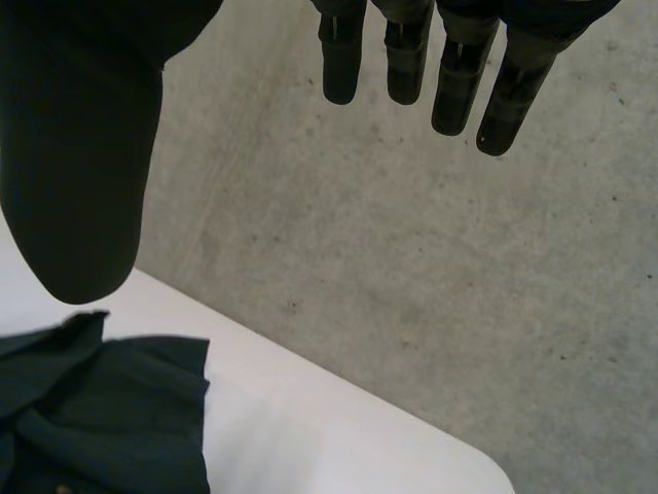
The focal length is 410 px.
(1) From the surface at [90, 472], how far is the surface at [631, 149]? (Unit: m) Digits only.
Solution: 0.757
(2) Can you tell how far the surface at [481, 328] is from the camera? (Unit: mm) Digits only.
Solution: 665
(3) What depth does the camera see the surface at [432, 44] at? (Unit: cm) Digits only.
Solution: 61.5
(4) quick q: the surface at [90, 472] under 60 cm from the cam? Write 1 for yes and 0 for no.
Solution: 1
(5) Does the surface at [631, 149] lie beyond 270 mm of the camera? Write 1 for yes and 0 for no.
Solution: 1
